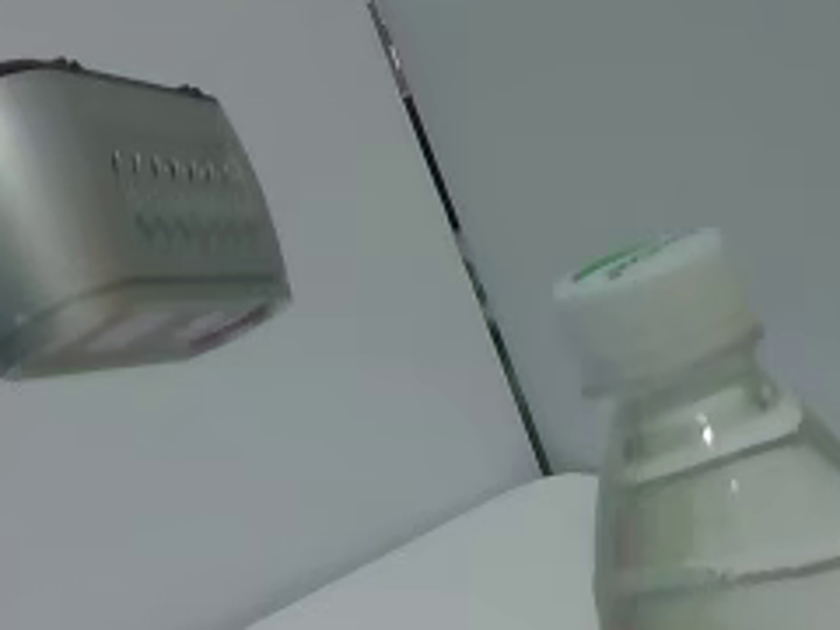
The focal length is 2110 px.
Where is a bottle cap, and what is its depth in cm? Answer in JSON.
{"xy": [659, 306], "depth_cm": 34.8}
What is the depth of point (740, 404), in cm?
35.4
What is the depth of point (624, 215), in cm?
83.6
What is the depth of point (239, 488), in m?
0.901
